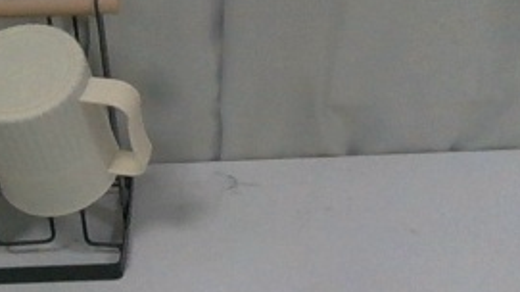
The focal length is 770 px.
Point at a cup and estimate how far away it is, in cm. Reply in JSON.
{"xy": [33, 100], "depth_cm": 41.6}
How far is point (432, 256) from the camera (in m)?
0.526
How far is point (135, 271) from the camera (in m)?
0.521
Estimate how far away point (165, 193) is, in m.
0.604
